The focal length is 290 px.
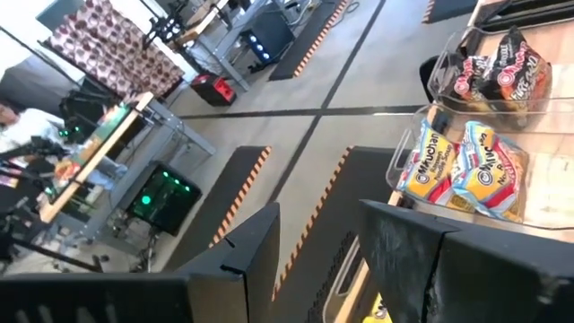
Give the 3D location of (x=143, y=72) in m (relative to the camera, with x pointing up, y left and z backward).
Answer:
(1.616, 2.564, -5.047)

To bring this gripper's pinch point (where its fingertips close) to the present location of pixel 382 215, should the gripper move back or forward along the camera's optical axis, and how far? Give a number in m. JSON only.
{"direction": "back", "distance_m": 0.026}

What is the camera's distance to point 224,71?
3537 millimetres

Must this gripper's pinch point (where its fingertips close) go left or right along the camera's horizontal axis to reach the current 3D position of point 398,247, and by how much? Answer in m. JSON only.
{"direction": "right", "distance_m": 0.018}

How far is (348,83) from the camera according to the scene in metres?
2.436

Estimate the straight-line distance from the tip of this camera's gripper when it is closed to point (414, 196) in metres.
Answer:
0.384

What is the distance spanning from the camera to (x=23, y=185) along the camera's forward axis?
9.688ft

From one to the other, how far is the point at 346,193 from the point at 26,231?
283.8 centimetres

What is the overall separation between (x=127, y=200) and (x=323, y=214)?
1.704m

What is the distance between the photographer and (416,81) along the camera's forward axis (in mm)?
1987

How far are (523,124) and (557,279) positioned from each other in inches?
22.38

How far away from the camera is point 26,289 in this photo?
0.035m

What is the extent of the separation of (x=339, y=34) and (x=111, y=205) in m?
2.734

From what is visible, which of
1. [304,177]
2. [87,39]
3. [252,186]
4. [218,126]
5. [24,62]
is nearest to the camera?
[304,177]

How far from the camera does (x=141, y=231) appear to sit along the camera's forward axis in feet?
8.904

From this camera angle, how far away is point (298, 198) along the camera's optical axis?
1.986 m

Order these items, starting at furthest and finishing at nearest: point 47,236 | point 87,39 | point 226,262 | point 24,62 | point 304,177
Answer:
point 87,39, point 24,62, point 47,236, point 304,177, point 226,262

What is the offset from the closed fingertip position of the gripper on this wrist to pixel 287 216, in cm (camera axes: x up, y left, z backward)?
(-32.9, 2.3, -182.9)

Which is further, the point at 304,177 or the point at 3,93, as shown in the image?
the point at 3,93

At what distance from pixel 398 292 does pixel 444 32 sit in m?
2.524

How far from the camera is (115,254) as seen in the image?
117.32 inches

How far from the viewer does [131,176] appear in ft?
8.231

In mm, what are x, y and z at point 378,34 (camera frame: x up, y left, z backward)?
(1180, -805, -2619)

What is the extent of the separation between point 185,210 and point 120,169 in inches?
26.01

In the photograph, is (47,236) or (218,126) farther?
(218,126)

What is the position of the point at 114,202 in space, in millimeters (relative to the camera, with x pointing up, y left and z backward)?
(-323, 1492, -2453)

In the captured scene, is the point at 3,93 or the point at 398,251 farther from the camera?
the point at 3,93
